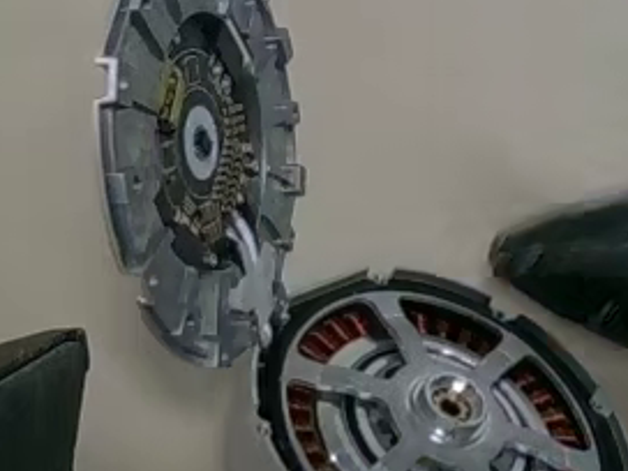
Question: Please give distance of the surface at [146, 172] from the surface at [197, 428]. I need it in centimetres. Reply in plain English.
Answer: The distance is about 6.9 cm.

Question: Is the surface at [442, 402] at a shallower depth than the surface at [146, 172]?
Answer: nope

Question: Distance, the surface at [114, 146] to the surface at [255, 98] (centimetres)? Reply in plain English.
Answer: Just about 5.3 cm.

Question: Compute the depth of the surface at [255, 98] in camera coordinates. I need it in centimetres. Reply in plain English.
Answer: Looks like 18.9 cm.

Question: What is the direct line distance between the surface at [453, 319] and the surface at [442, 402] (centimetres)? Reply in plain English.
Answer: I get 2.7 cm.

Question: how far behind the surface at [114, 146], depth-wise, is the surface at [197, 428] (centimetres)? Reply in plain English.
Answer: by 5.5 cm

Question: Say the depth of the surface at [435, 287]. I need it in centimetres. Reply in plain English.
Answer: Around 21.8 cm.

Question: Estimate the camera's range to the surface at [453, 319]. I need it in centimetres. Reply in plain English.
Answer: Somewhere near 21.4 cm.

